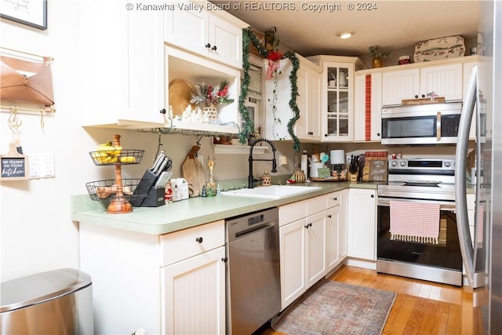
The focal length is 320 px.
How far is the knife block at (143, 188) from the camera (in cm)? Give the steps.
Edge pixels: (153, 172), (133, 206)
Actual size ≈ 22.0 cm
Size in pixels = √((153 − 133)² + (206 − 172)²) = 39 px
Depth = focal length × actual size ÷ size in pixels = 320 × 22.0 ÷ 39 = 180.5 cm
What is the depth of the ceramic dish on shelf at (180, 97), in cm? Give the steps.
Edge pixels: (180, 78), (180, 116)
Actual size ≈ 25.1 cm
Size in pixels = 116 − 78 = 38 px
Depth = focal length × actual size ÷ size in pixels = 320 × 25.1 ÷ 38 = 211.4 cm
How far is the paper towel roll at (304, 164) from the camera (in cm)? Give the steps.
Edge pixels: (306, 153), (305, 178)
Actual size ≈ 27.9 cm
Size in pixels = √((306 − 305)² + (178 − 153)²) = 25 px
Depth = focal length × actual size ÷ size in pixels = 320 × 27.9 ÷ 25 = 357.1 cm
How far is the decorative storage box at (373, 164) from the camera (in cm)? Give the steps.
Edge pixels: (375, 150), (375, 181)
Actual size ≈ 35.6 cm
Size in pixels = 181 − 150 = 31 px
Depth = focal length × actual size ÷ size in pixels = 320 × 35.6 ÷ 31 = 367.5 cm
